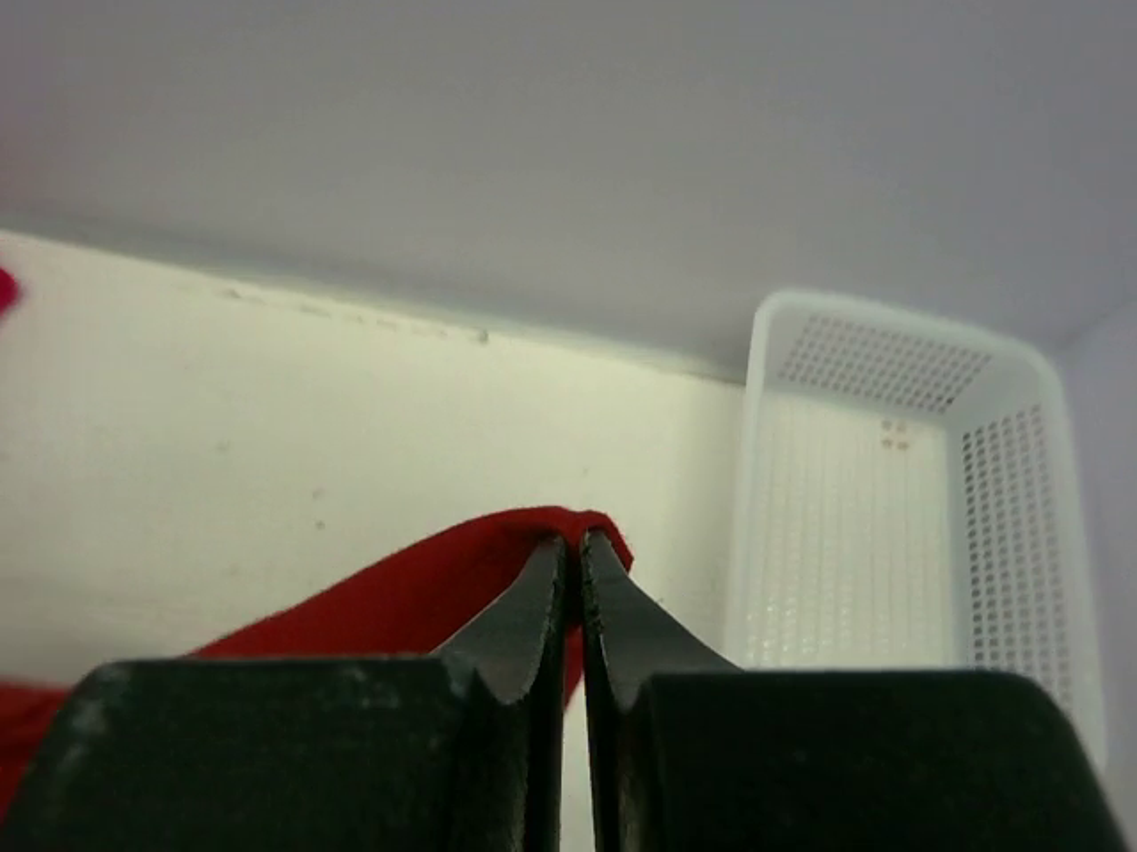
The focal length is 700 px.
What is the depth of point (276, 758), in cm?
3.1
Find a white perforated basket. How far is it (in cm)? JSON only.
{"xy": [889, 499], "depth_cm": 62.8}
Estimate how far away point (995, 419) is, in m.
0.617
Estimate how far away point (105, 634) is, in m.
0.507
